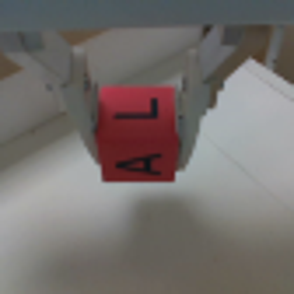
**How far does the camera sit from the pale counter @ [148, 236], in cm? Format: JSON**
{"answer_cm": 22.4}

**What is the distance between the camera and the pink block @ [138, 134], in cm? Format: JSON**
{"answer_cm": 17.0}

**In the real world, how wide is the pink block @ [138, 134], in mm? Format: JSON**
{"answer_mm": 37}

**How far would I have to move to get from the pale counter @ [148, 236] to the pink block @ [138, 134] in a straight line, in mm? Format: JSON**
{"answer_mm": 81}

